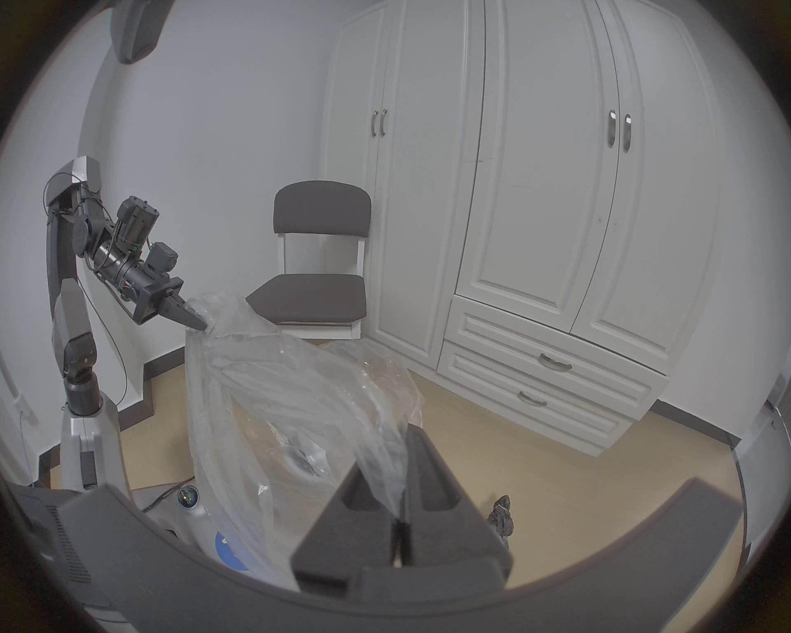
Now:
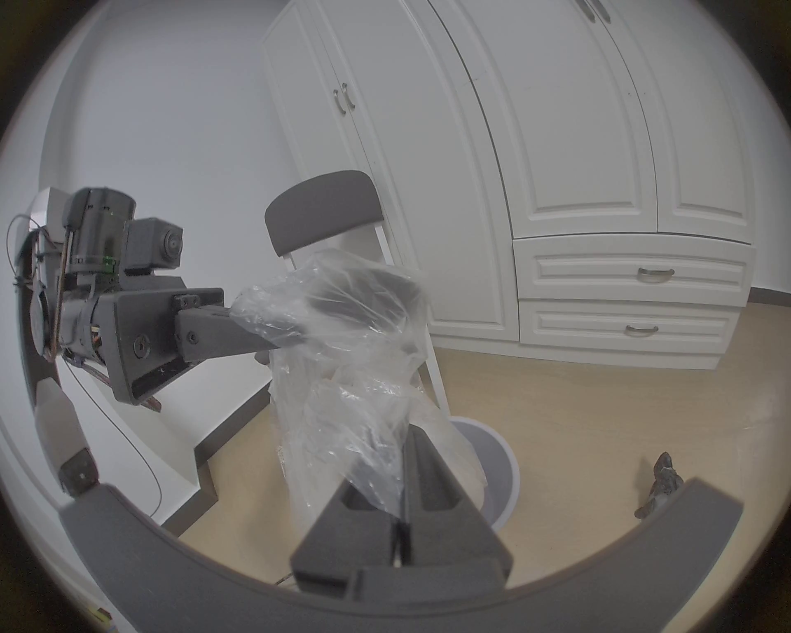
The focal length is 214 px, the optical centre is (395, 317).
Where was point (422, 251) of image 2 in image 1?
[388, 273]
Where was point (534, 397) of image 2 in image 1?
[429, 416]
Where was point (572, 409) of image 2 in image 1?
[454, 436]
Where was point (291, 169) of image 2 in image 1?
[314, 153]
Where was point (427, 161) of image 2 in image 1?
[416, 208]
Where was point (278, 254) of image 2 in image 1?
[275, 230]
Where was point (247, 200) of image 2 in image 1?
[266, 166]
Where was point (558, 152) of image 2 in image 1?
[513, 244]
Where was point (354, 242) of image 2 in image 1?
[338, 245]
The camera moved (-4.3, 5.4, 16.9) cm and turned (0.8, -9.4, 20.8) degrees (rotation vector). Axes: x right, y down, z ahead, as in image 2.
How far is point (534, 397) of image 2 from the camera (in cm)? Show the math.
In image 1: (429, 416)
Lens distortion: too large to triangulate
Depth by eye ≈ 57.2 cm
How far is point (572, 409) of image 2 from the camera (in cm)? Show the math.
In image 1: (454, 436)
Lens distortion: too large to triangulate
Depth by eye ≈ 47.9 cm
